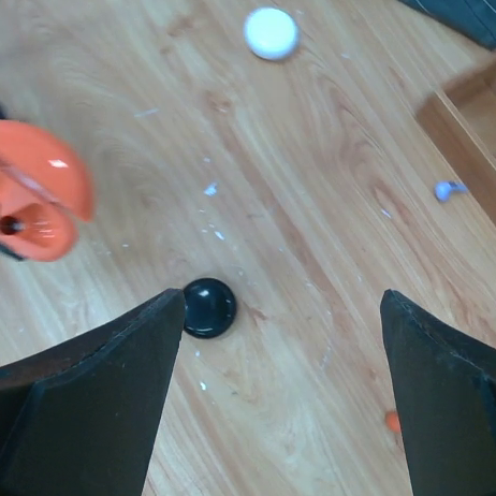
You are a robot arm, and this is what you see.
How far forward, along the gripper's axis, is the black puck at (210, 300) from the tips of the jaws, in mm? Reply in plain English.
Measured along the approach axis, the fingertips are short of the black puck at (210, 300) by 101 millimetres.

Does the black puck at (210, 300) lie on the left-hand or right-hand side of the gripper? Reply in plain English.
The side of the gripper that the black puck at (210, 300) is on is the left.

